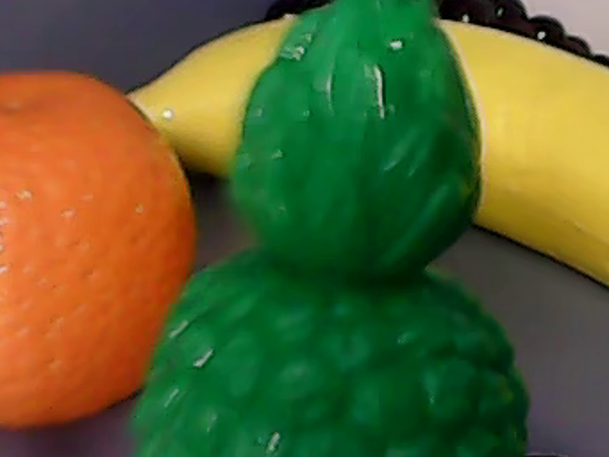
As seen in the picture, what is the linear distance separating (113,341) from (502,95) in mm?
92

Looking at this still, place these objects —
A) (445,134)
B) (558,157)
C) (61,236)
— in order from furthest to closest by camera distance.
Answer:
1. (558,157)
2. (61,236)
3. (445,134)

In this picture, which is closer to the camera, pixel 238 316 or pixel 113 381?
pixel 238 316

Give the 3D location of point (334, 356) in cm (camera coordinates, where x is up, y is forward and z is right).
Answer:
(-1.1, 10.1, 0.3)

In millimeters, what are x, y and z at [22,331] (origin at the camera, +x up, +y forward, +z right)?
(-12, 144, -34)

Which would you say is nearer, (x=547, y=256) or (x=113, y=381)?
(x=113, y=381)

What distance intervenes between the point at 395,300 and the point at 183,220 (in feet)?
0.20

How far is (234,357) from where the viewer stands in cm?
10.3

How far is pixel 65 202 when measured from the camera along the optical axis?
0.14m

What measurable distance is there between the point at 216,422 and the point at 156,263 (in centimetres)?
5.3

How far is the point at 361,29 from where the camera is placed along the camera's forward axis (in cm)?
9.6

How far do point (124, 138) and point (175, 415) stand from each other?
0.06m

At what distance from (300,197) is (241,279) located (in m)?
0.01

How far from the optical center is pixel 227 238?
225 millimetres

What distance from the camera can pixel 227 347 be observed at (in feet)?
0.34

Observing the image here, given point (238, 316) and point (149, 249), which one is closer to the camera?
point (238, 316)

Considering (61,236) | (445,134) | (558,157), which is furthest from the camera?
(558,157)

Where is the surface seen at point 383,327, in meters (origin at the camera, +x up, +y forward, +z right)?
(-0.009, 0.103, 0.007)

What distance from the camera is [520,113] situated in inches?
8.09

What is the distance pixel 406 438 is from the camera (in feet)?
0.33

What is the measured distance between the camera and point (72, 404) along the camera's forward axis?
153mm

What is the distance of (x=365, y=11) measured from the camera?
0.10 m
